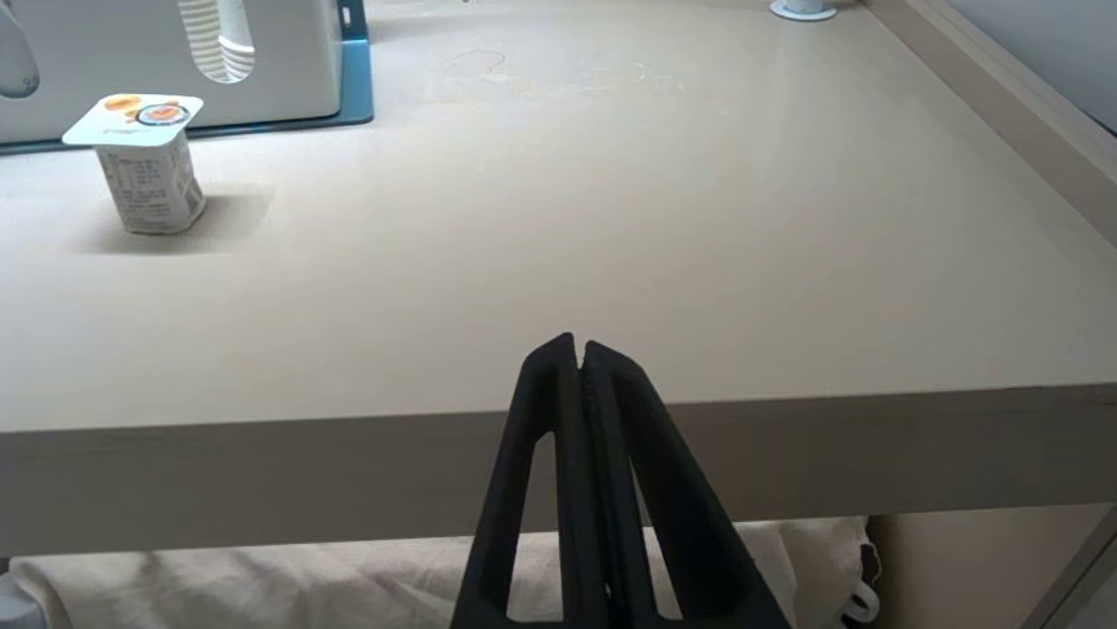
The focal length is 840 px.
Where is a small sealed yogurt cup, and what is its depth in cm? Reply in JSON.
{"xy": [147, 166], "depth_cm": 46.0}
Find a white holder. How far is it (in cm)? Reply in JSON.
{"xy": [106, 44], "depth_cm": 53.7}
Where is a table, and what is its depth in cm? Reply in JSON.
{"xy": [506, 303], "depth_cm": 43.6}
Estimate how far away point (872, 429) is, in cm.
39.9
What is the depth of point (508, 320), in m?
0.427
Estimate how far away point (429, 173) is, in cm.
53.8
